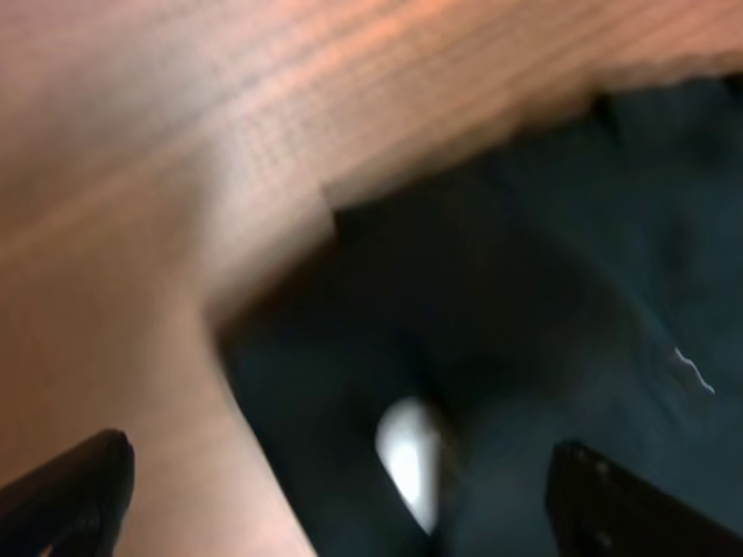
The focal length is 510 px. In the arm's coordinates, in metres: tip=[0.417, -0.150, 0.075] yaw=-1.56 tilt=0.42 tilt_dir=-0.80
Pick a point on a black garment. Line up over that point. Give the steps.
Black garment: pixel (508, 294)
Where the gripper would land: (266, 338)
Error right in the image ~ 0.091 m
Error up in the image ~ 0.012 m
Image right, in the arm's axes = (cos(yaw), sin(yaw)) = (cos(-1.56), sin(-1.56)) = (0.011, -1.000)
Image up, in the arm's axes = (-sin(yaw), cos(yaw)) = (1.000, 0.011)
Move = error right * image right + error up * image up = 0.091 * (0.011, -1.000) + 0.012 * (1.000, 0.011) = (0.013, -0.091) m
Target = tip + move = (0.417, -0.150) + (0.013, -0.091) = (0.430, -0.241) m
Distance to move = sqrt(0.013**2 + (-0.091)**2) = 0.092 m
Lined up before the move (within 0.02 m)? 0.092 >= 0.02, so no
